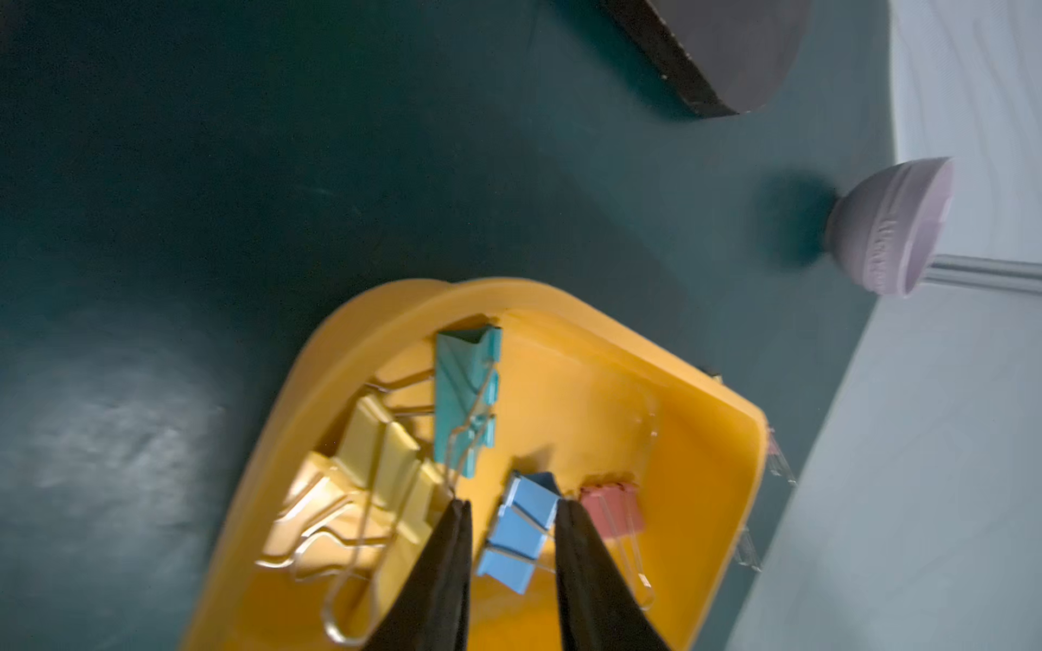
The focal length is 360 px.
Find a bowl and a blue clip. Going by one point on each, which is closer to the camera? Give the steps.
Bowl: pixel (884, 227), depth ≈ 29.2 cm
Blue clip: pixel (464, 349), depth ≈ 13.4 cm
Depths: 13.4 < 29.2
Answer: blue clip
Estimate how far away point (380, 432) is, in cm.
13.0
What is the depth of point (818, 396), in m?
0.450
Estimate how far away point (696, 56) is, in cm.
15.7
